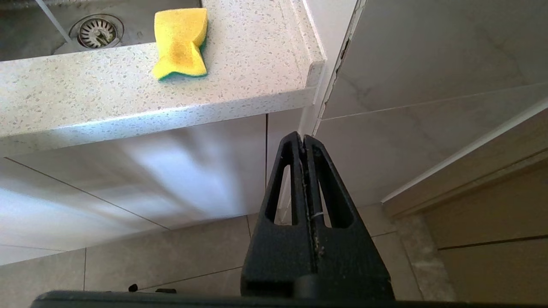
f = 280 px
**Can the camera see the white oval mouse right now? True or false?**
false

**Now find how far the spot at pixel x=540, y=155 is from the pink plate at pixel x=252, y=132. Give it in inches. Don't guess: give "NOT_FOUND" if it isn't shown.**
NOT_FOUND

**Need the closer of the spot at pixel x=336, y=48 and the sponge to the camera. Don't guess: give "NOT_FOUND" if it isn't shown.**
spot at pixel x=336, y=48

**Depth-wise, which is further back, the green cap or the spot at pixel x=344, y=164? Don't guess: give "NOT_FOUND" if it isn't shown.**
NOT_FOUND

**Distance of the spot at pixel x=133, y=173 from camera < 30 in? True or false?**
true

